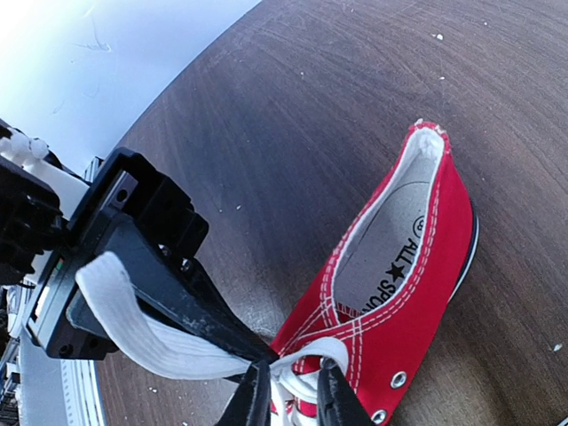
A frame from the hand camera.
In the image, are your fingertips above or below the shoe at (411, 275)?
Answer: Below.
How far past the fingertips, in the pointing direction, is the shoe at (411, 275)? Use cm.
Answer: 2.3
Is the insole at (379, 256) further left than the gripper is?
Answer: No.
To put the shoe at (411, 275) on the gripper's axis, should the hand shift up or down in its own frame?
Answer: up
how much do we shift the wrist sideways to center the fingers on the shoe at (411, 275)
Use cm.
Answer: 4.4 right
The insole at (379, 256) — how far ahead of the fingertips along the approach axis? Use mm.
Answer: 68
